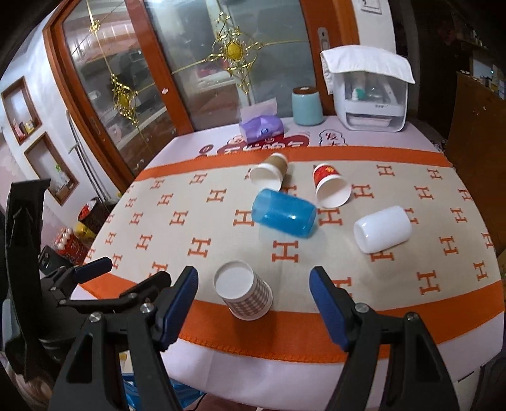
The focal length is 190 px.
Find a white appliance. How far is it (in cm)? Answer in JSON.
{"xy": [370, 101], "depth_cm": 44.8}
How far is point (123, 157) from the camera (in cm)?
115.6
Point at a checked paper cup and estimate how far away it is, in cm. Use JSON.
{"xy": [245, 294], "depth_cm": 21.3}
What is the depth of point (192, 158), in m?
0.654
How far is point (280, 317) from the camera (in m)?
0.260
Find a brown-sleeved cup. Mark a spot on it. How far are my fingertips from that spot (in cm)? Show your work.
Where the fingertips would meet: at (255, 270), depth ≈ 12.9 cm
Brown-sleeved cup: at (269, 175), depth ≈ 41.3 cm
Ahead = object depth - fingertip depth = 41.3 - 12.9 = 28.4 cm
Right of the fingertips ≈ 3.3 cm
Down from the fingertips ≈ -12.6 cm
Straight-line distance = √(ahead² + right² + down²) = √(28.4² + 3.3² + (-12.6)²) = 31.2 cm
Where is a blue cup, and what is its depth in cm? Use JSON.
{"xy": [285, 217], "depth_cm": 32.6}
